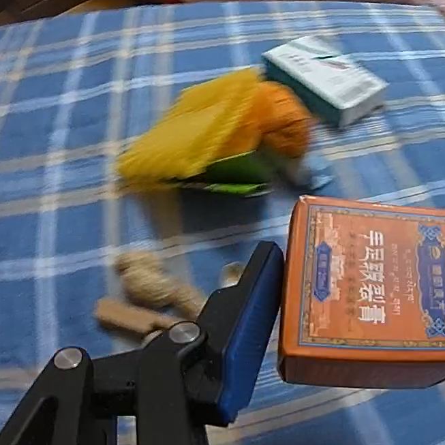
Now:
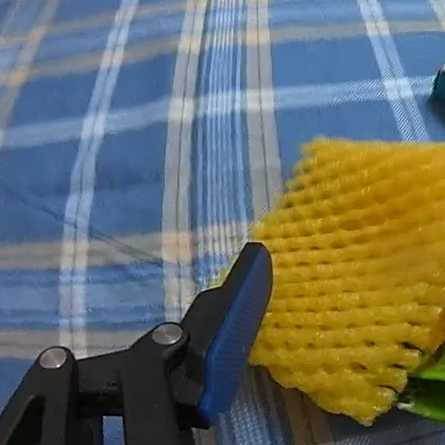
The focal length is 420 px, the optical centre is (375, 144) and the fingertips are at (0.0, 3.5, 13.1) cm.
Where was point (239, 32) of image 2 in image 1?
[154, 45]
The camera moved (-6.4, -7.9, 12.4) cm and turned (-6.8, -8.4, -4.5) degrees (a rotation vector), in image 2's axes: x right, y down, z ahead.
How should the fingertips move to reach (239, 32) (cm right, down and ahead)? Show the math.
Same point in image 1: (154, 45)
Lens distortion: too large to triangulate
Depth by eye ~ 21.7 cm
Right of the camera ~ -7.5 cm
Down from the camera ~ -6.2 cm
From the fingertips = (right, down, depth) - fingertips = (-7.5, -6.2, 21.7) - (0.0, 3.5, 13.1) = (-7.5, -9.7, 8.6) cm
Is that point where the fingertips would close? no
